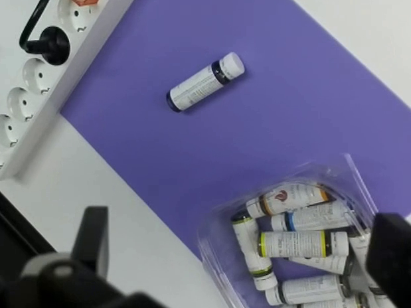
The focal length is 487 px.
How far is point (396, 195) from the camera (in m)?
0.432
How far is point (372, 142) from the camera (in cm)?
42.8
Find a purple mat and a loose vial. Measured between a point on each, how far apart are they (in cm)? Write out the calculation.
Purple mat: pixel (293, 110), depth: about 45.0 cm
Loose vial: pixel (203, 85), depth: about 45.9 cm
Offset in the image plane: about 8.6 cm
Depth offset = 45.9 - 45.0 = 0.9 cm
Straight-line distance = sqrt(offset in the image plane^2 + depth offset^2) = sqrt(8.6^2 + 0.9^2) = 8.6 cm
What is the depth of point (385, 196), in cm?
43.6
